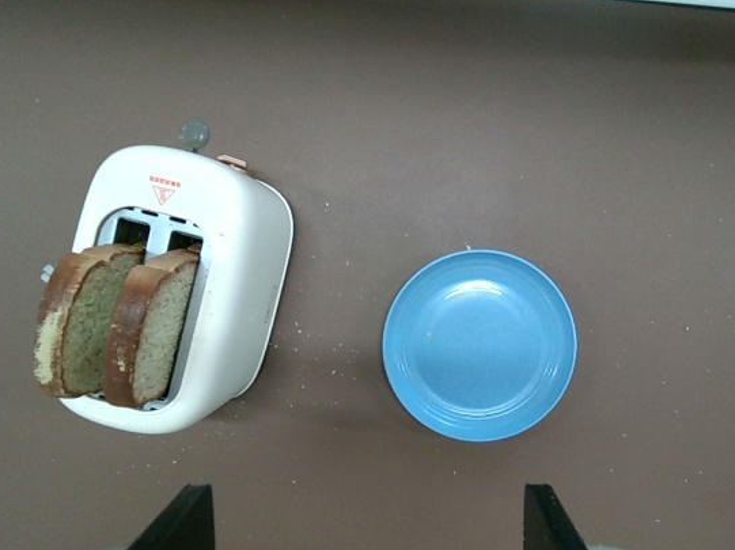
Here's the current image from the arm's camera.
Which way should the end effector shift to line up with the bread slice @ x=83, y=287, left or right?
A) right
B) left
Answer: B
Gripper vs the bread slice @ x=83, y=287 in the camera picture: move up or move down to point straight at it?
A) down
B) up
Answer: B
What forward advance puts the fingertips level with the bread slice @ x=83, y=287?
A) 258 millimetres
B) 179 millimetres
Answer: B
I want to know how far the blue plate @ x=478, y=345 is from the camera.
A) 936 millimetres
B) 551 millimetres
Answer: B
As seen by the hand camera, should the hand move up or down to line up on the toaster @ x=171, y=198?
A) down
B) up
Answer: B
Which way is the toaster @ x=171, y=198 from the gripper, left or right?
A) right
B) left
Answer: B
In this wrist-cam shot, is the blue plate @ x=478, y=345 on the left or the right side of the fingers?
A) left
B) right
Answer: B
